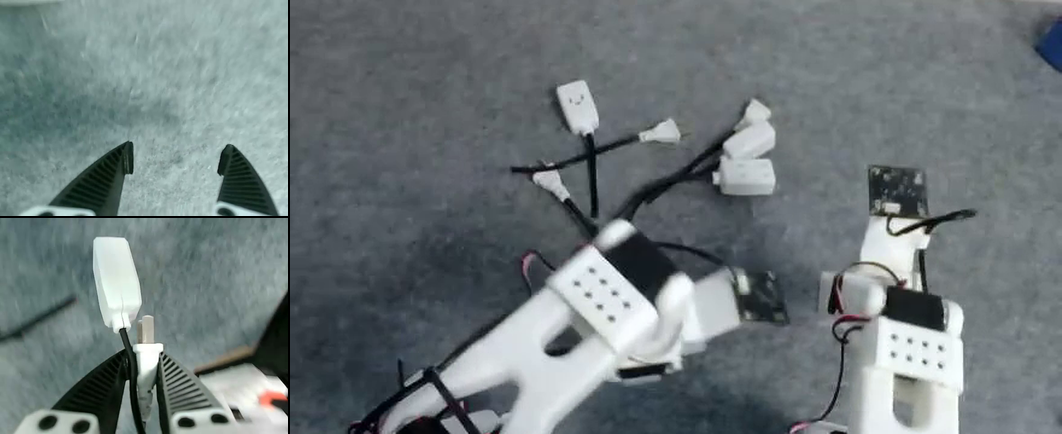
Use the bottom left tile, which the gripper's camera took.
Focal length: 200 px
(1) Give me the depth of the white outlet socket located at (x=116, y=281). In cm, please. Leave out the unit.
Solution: 12.0
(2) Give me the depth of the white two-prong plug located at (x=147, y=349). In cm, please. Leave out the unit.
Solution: 11.3
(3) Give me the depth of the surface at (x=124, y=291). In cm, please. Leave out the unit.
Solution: 11.8
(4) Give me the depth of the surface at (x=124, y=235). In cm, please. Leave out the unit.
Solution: 14.3
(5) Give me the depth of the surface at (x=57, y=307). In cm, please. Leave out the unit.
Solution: 16.9
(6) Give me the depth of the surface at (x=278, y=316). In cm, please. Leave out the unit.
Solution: 17.7
